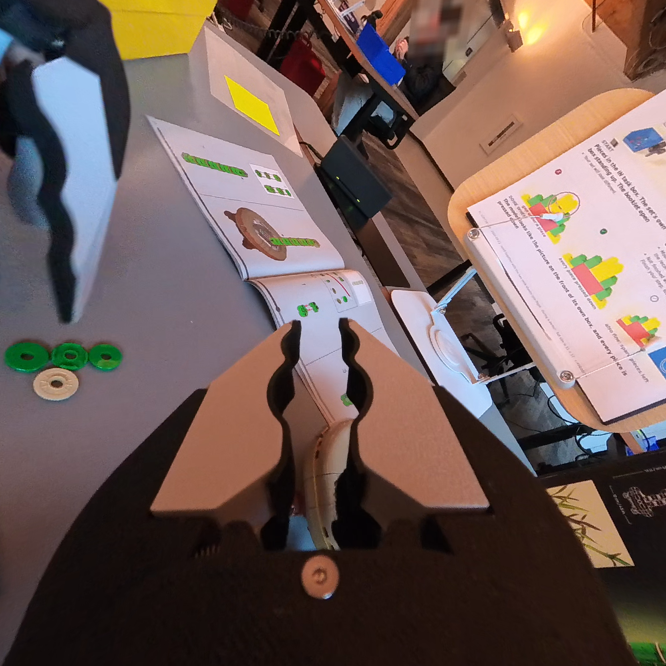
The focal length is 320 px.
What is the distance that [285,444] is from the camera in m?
0.076

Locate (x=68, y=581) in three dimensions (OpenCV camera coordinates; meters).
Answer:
(-0.044, 0.041, 0.050)

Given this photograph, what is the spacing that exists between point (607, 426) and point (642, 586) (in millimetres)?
149

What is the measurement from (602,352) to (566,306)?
59mm

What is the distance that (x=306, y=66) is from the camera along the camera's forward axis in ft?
9.879

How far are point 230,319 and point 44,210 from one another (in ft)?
0.458

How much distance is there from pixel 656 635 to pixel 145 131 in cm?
57.5

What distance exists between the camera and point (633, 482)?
0.265 metres

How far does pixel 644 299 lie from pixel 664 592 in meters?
0.264

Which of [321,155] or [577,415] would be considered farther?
[321,155]

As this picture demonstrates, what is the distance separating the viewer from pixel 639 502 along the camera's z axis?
25.7 cm

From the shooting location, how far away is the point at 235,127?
0.437 meters

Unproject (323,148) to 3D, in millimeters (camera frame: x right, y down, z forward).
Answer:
(-19, -348, 639)

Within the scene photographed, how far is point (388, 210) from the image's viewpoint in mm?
3341

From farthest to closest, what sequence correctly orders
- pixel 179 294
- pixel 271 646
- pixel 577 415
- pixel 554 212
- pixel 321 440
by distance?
pixel 554 212 > pixel 577 415 > pixel 179 294 > pixel 321 440 > pixel 271 646

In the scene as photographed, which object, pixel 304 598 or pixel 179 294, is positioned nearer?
pixel 304 598

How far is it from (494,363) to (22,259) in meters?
2.713

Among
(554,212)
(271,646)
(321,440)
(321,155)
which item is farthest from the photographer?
(321,155)

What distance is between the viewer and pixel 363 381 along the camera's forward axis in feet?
0.324

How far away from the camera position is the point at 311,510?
17.6cm

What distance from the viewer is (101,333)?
7.43 inches

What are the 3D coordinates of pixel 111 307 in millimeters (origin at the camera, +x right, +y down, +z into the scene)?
(-139, -15, 200)

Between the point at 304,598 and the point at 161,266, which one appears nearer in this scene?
the point at 304,598
